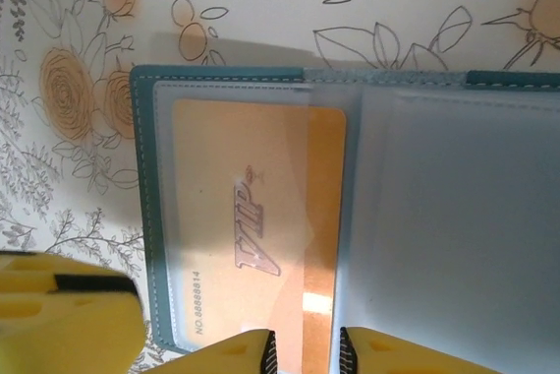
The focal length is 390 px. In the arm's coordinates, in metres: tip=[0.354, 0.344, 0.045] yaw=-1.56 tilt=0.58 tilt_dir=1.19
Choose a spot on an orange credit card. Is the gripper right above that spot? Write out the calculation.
Orange credit card: pixel (252, 248)
Where the gripper would land: (340, 311)
Gap right in the image ≈ -0.029 m
Gap up in the image ≈ 0.014 m
Image right, in the arm's axes = (cos(yaw), sin(yaw)) = (cos(-1.56), sin(-1.56)) = (0.011, -1.000)
Image up, in the arm's axes = (-sin(yaw), cos(yaw)) = (1.000, 0.011)
Move = gap right × image right + gap up × image up = -0.029 × (0.011, -1.000) + 0.014 × (1.000, 0.011) = (0.014, 0.029) m
New position = tip + move = (0.354, 0.344) + (0.014, 0.029) = (0.368, 0.373) m
Length of the move = √(0.014² + 0.029²) = 0.032 m
Lined up (within 0.02 m)? 0.032 ≥ 0.02, so no
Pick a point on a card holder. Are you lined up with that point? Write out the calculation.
Card holder: pixel (146, 200)
Where the gripper would land: (340, 311)
Gap right in the image ≈ -0.068 m
Gap up in the image ≈ 0.027 m
Image right, in the arm's axes = (cos(yaw), sin(yaw)) = (cos(-1.56), sin(-1.56)) = (0.011, -1.000)
Image up, in the arm's axes = (-sin(yaw), cos(yaw)) = (1.000, 0.011)
Move = gap right × image right + gap up × image up = -0.068 × (0.011, -1.000) + 0.027 × (1.000, 0.011) = (0.026, 0.068) m
New position = tip + move = (0.354, 0.344) + (0.026, 0.068) = (0.380, 0.412) m
Length of the move = √(0.026² + 0.068²) = 0.073 m
Lined up (within 0.02 m)? 0.073 ≥ 0.02, so no
